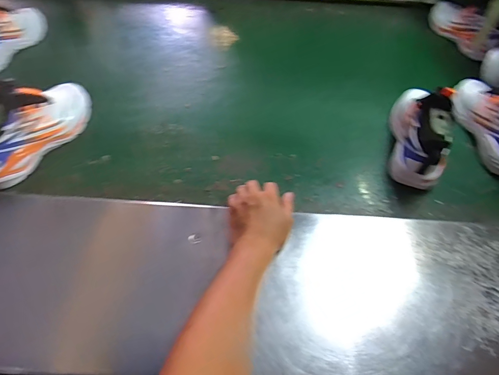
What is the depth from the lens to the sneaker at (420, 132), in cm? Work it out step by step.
Edge pixels: (422, 89), (419, 189)
True size across the line of sight ≈ 18.7 cm
Size in the image = √((422 − 419)² + (189 − 89)²) = 100 px
Focal length ≈ 330 px
Depth = focal length × true size / size in the image = 330 × 18.7 / 100 = 61.7 cm
